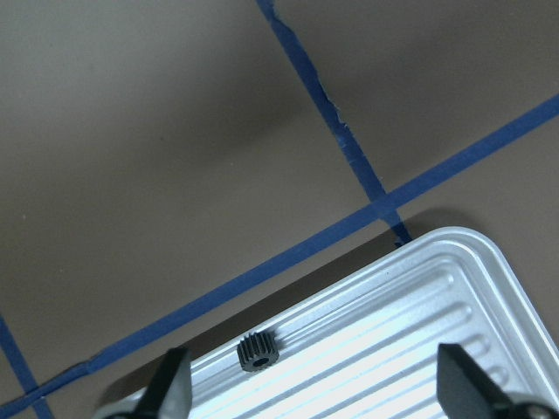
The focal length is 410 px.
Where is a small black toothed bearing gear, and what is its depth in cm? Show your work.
Position in the image: (257, 349)
Endpoints: (239, 357), (275, 345)
Size in the image = √((275 − 239)² + (357 − 345)²) = 38 px
Physical size ≈ 2.1 cm
Depth = focal length × physical size ÷ size in the image = 410 × 2.1 ÷ 38 = 22.7 cm
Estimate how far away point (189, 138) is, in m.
0.242
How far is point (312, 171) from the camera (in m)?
0.236
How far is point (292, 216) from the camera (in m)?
0.237
